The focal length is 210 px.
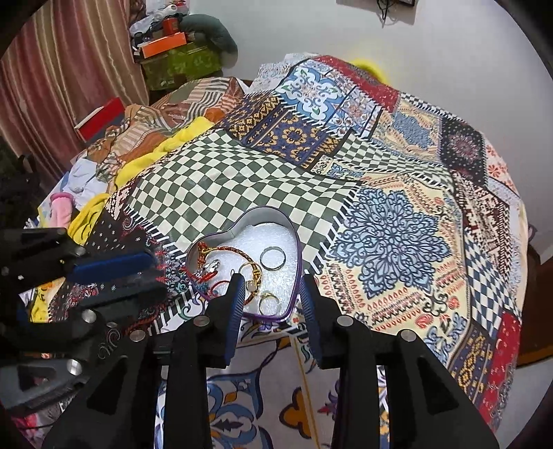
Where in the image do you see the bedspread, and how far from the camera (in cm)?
(387,228), 19.9 cm

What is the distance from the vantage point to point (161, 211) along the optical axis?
0.24 meters

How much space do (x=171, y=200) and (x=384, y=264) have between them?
0.24 metres

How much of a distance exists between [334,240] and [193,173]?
0.594 ft

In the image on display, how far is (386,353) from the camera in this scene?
0.06 meters

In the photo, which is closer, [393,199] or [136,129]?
[393,199]

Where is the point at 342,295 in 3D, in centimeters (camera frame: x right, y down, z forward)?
(6.5, 5.9, 17.4)

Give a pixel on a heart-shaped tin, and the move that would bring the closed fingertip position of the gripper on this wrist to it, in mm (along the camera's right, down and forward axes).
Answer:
[294, 235], offset (20, -31, 49)

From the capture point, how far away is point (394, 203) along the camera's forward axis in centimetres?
21.6

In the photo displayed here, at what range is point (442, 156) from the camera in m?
0.36

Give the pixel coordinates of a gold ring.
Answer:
(268, 301)

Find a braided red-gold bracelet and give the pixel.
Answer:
(238, 250)

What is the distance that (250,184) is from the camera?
0.814 ft

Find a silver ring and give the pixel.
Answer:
[273,259]

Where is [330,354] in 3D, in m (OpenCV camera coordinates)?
(0.022, 0.045, 0.065)

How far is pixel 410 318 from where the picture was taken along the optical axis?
0.434ft

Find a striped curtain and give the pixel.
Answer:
(69,69)

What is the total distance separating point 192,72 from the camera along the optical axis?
107.3cm

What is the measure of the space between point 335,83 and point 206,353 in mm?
491

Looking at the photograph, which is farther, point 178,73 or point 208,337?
point 178,73

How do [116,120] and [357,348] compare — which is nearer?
[357,348]

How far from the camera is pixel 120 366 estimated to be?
0.160ft

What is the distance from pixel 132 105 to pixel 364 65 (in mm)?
1182
